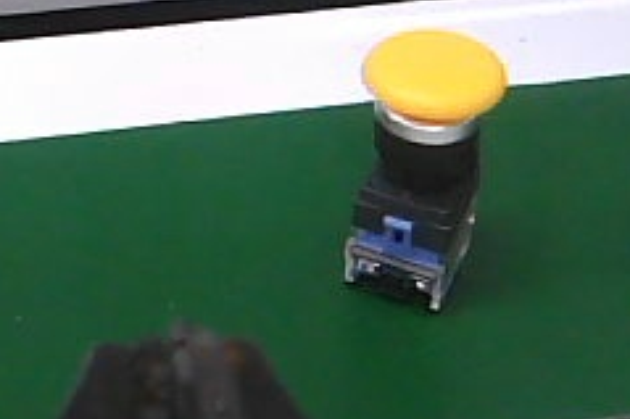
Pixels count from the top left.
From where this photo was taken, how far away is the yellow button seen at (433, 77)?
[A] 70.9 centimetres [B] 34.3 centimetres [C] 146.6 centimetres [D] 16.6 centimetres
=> [B] 34.3 centimetres
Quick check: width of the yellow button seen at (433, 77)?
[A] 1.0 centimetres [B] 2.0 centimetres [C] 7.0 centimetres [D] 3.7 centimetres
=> [D] 3.7 centimetres
